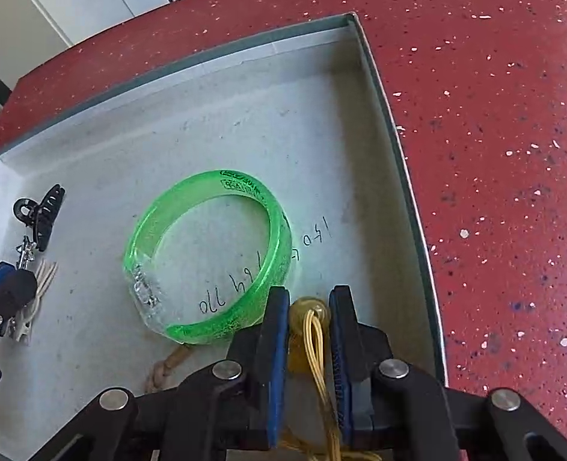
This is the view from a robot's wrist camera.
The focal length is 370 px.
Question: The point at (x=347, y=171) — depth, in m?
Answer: It's about 0.157 m away.

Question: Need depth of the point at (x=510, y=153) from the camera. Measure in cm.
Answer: About 13.9 cm.

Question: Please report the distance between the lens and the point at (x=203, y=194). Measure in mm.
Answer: The depth is 170 mm.

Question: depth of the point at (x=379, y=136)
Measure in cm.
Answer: The depth is 15.4 cm.

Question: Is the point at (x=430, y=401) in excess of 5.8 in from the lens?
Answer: no

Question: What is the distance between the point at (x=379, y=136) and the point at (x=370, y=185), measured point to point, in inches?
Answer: It's about 0.9 in.

